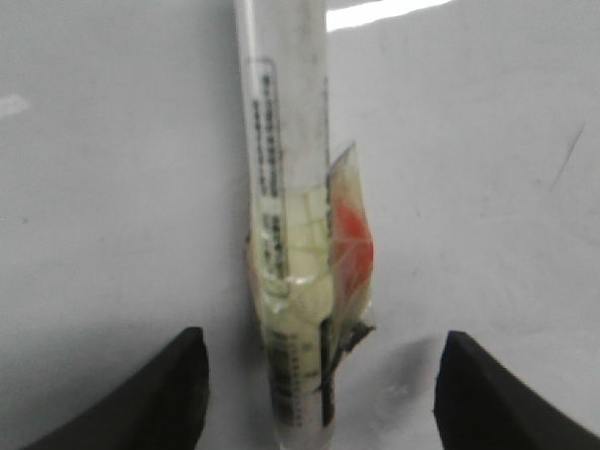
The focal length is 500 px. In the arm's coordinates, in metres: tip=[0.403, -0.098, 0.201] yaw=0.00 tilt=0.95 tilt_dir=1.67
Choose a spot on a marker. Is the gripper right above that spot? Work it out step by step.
Marker: pixel (288, 234)
Spot straight below the gripper: (323, 364)
Error right in the picture ≈ -0.002 m
Error up in the picture ≈ 0.013 m
Picture right, in the arm's axes = (cos(yaw), sin(yaw)) = (cos(0.00), sin(0.00)) = (1.000, 0.000)
Picture up, in the arm's axes = (-sin(yaw), cos(yaw)) = (0.000, 1.000)
Move = error right × picture right + error up × picture up = -0.002 × (1.000, 0.000) + 0.013 × (0.000, 1.000) = (-0.002, 0.013) m
Goal = tip + move = (0.403, -0.098) + (-0.002, 0.013) = (0.401, -0.085) m
Distance to move = √((-0.002)² + 0.013²) = 0.013 m
Lined up (within 0.02 m)? 0.013 < 0.02, so yes
